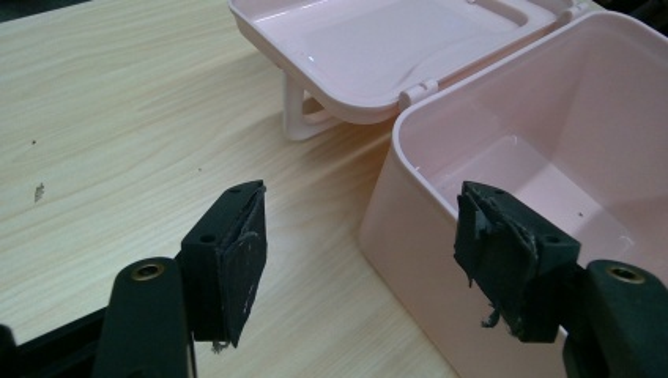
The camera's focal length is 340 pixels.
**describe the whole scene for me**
an open pale pink plastic container sits on a light wood-grain surface, with its lid folded back. two dark gripper fingers with worn, ragged pads come in from the bottom of the view, and the right one overlaps the container's side.

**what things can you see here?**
there's a pink plastic container with a hinged lid, two black gripper fingers and a light wood-grain tabletop.

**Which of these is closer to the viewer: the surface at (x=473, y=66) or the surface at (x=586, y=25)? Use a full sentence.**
Of the surface at (x=473, y=66) and the surface at (x=586, y=25), the lower depth value goes to the surface at (x=473, y=66).

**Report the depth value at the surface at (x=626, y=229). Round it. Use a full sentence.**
The estimated depth of the surface at (x=626, y=229) from the camera is 29 cm.

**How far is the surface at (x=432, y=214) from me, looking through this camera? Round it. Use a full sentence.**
The scene depth at the surface at (x=432, y=214) is 15 cm.

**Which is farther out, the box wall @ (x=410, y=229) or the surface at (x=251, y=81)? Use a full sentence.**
From the camera's viewpoint, the farther of the box wall @ (x=410, y=229) and the surface at (x=251, y=81) is the surface at (x=251, y=81).

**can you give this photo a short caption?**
a robot gripper reaches toward an open pink plastic box on a wooden-looking table.

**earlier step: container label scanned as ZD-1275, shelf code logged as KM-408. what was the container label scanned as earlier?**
the container label was scanned as ZD-1275.

